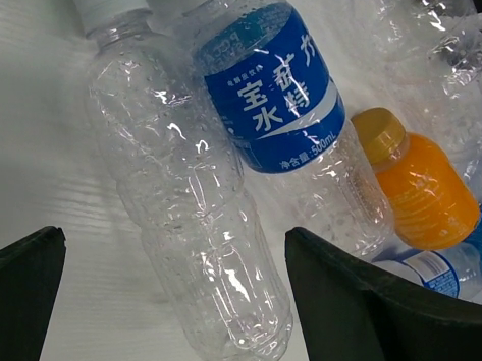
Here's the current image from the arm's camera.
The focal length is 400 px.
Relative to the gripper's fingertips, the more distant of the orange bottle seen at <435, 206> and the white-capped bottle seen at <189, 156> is the orange bottle.
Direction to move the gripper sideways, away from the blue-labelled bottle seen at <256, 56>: left.
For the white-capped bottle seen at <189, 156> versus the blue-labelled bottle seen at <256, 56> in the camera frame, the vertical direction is down.
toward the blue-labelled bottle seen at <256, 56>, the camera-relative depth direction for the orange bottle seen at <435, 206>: closer
